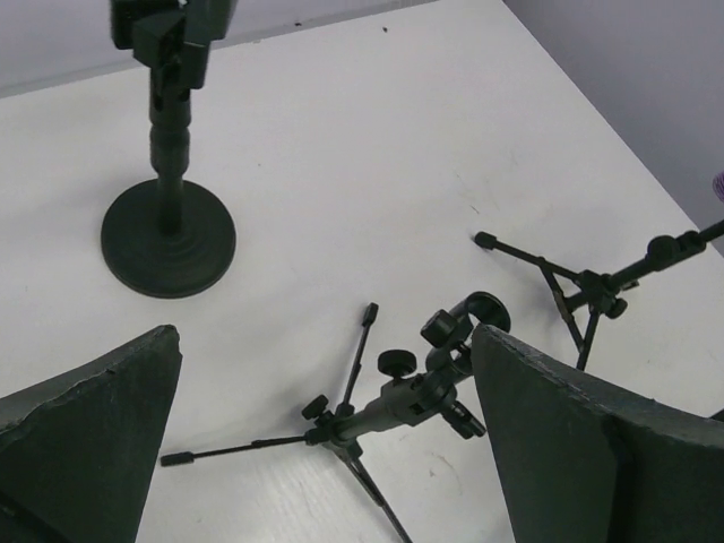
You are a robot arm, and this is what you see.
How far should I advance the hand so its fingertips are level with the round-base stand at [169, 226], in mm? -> 200mm
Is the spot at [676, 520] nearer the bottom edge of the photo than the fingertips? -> yes
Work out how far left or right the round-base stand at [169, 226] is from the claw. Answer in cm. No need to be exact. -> left by 13cm
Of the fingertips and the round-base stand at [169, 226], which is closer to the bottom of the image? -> the fingertips
